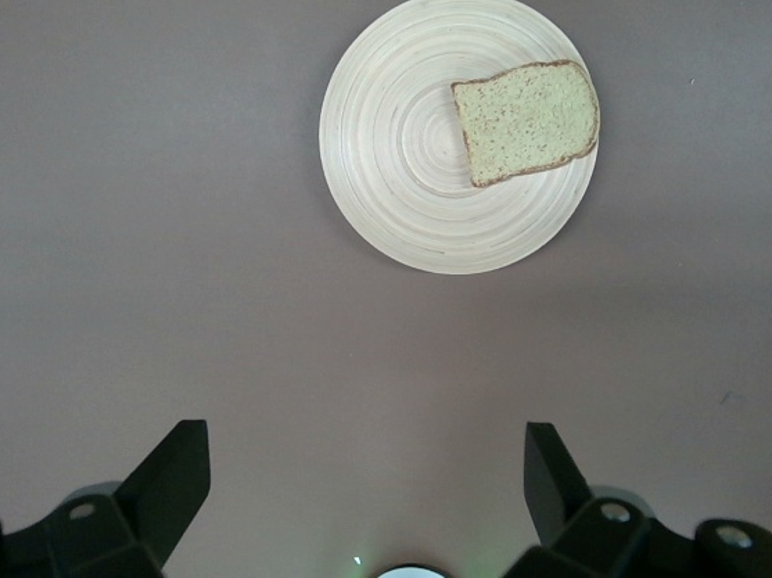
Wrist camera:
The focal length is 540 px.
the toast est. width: 14 centimetres.
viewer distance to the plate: 61 centimetres.
